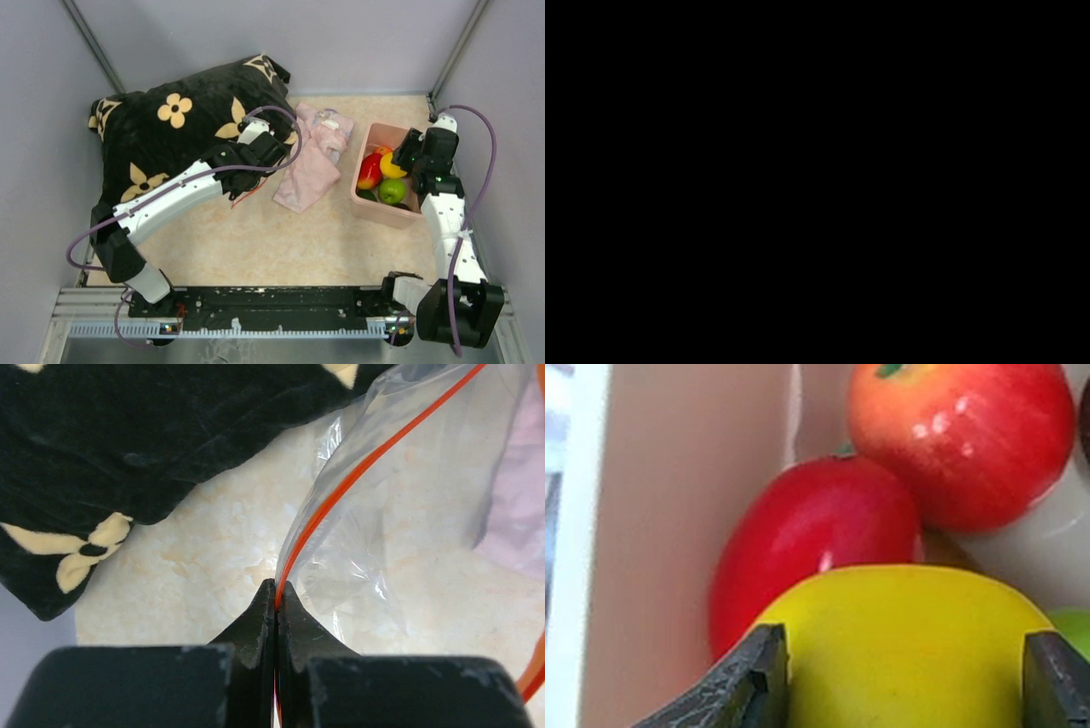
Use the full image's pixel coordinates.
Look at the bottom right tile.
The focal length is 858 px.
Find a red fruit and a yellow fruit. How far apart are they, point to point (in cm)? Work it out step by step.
Red fruit: pixel (813, 541), depth ≈ 23.9 cm
Yellow fruit: pixel (899, 726), depth ≈ 12.8 cm
Offset across the image ≈ 3.9 cm
Depth offset = 23.9 - 12.8 = 11.1 cm
Total distance = √(offset across the image² + depth offset²) = √(3.9² + 11.1²) = 11.8 cm
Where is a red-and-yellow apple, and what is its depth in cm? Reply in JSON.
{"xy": [960, 409], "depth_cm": 26.7}
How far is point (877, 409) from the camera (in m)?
0.278
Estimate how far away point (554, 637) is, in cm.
21.6
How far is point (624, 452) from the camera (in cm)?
23.0
